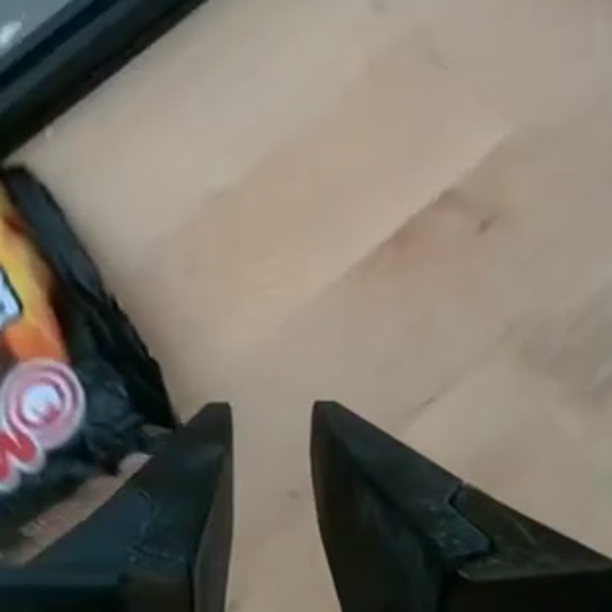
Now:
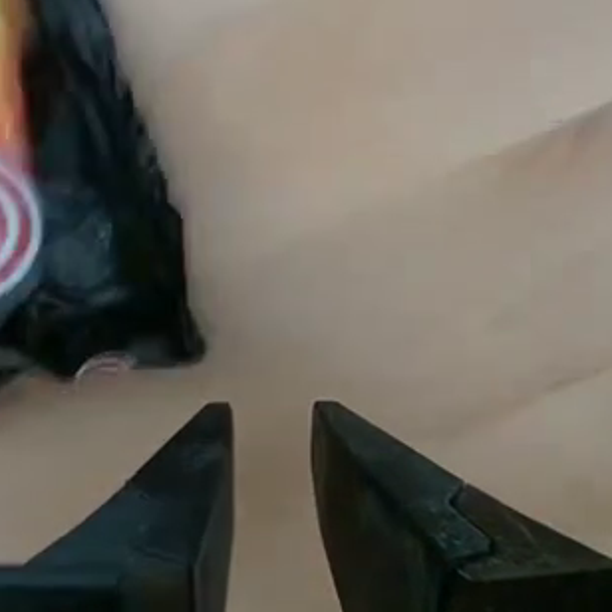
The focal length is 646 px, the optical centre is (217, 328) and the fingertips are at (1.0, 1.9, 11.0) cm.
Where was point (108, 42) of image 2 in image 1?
[97, 274]
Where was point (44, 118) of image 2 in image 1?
[70, 328]
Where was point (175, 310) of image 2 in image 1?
[170, 418]
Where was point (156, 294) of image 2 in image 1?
[157, 411]
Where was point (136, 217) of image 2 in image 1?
[135, 369]
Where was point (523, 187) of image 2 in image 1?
[371, 286]
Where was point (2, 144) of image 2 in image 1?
[51, 349]
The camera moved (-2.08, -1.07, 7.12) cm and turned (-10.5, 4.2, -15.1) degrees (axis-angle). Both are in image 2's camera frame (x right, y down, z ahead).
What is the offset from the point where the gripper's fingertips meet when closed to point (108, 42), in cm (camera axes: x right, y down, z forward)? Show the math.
Same point in image 1: (97, 274)
Lens distortion: small
Without the rotation = (97, 274) rotated by (10.5, -4.2, 15.1) degrees = (78, 113)
Parallax in y = 113 - 42 = 71 px
Pixels from centre = 113 - 328 = -215 px
Depth = (focal length · move down - pixels from centre · move ahead) / parallax = (646 · (-1.07) - (-215) · 7.12) / 71 = (-691.22 - (-1530.8)) / 71 = 839.58 / 71 = 11.8 cm
Right of the camera = (x - centre x) · depth / focal length = (108 - 217) · 11.8 / 646 = -2.0 cm
Down from the camera = (y - centre y) · depth / focal length = (42 - 328) · 11.8 / 646 = -5.2 cm
Offset = (right, down, depth) - fingertips = (-2.0, -5.2, 11.8) - (1.0, 1.9, 11.0) = (-3.0, -7.1, 0.8) cm
Between the fingers? no
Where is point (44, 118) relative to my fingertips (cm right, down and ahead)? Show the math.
Same point in image 1: (70, 328)
Lens distortion: small
Without the rotation = (70, 328) rotated by (10.5, -4.2, 15.1) degrees = (37, 162)
Parallax in y = 162 - 118 = 44 px
Pixels from centre = 162 - 328 = -166 px
Depth = (focal length · move down - pixels from centre · move ahead) / parallax = (646 · (-1.07) - (-166) · 7.12) / 44 = (-691.22 - (-1181.92)) / 44 = 490.7 / 44 = 11.2 cm
Right of the camera = (x - centre x) · depth / focal length = (44 - 217) · 11.2 / 646 = -3.0 cm
Down from the camera = (y - centre y) · depth / focal length = (118 - 328) · 11.2 / 646 = -3.6 cm
Offset = (right, down, depth) - fingertips = (-3.0, -3.6, 11.2) - (1.0, 1.9, 11.0) = (-4.0, -5.5, 0.2) cm
Between the fingers? no
